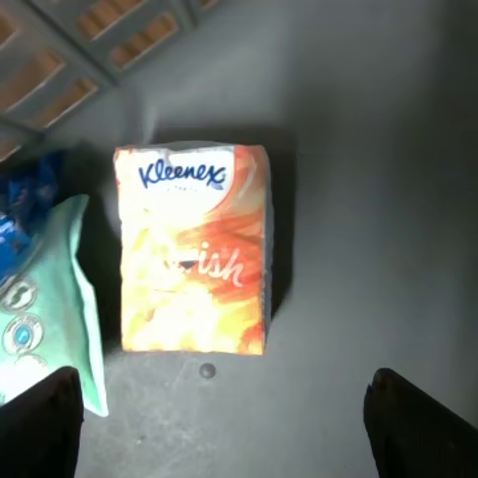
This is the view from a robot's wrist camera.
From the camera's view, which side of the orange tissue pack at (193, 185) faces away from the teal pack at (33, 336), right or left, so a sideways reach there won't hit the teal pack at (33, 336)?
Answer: Right
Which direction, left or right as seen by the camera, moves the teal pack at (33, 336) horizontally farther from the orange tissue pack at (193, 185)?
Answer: Left
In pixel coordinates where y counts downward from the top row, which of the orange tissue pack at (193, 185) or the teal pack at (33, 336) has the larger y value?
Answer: The teal pack
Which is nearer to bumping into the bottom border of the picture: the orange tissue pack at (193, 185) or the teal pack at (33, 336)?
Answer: The teal pack
